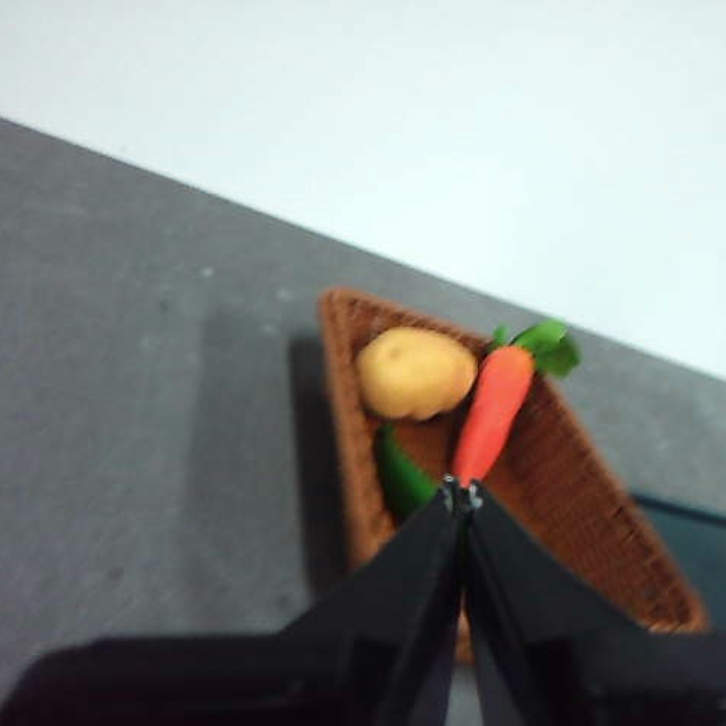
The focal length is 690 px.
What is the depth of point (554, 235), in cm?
86.8
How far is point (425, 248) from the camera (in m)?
0.831
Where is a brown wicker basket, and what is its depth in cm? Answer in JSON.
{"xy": [549, 477], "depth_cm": 47.5}
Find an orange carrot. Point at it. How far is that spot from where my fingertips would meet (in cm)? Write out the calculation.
Where the fingertips would meet: at (461, 502), depth ≈ 13.3 cm
Orange carrot: at (505, 374), depth ≈ 50.3 cm
Forward = object depth − fingertip depth = 50.3 − 13.3 = 37.0 cm
Right of the fingertips ≈ 3.2 cm
Down from the fingertips ≈ -1.9 cm
Distance = √(forward² + right² + down²) = √(37.0² + 3.2² + (-1.9)²) = 37.2 cm
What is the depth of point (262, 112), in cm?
69.5
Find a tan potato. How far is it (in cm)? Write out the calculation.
Position in the image: (415, 371)
Edges: (413, 418), (418, 328)
Size in the image = √((418 − 413)² + (418 − 328)²) = 90 px
Physical size ≈ 6.3 cm
Depth = focal length × physical size / size in the image = 690 × 6.3 / 90 = 48.3 cm
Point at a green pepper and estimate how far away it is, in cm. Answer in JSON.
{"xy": [409, 484], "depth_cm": 39.2}
